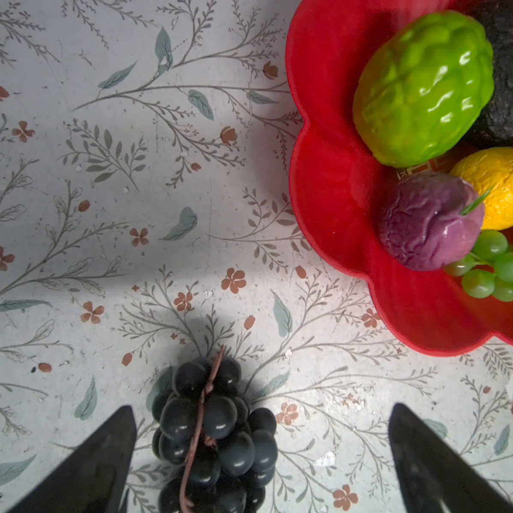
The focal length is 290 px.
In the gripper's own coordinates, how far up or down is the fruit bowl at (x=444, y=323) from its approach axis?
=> Move the gripper 28 mm down.
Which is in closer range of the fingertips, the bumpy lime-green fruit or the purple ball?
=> Pretty sure it's the purple ball.
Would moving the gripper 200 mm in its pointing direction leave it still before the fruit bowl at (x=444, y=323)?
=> nope
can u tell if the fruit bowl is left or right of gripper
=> From what I can see, right.
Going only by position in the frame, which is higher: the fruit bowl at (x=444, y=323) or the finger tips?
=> In the frame, the fruit bowl at (x=444, y=323) appears higher than the finger tips.
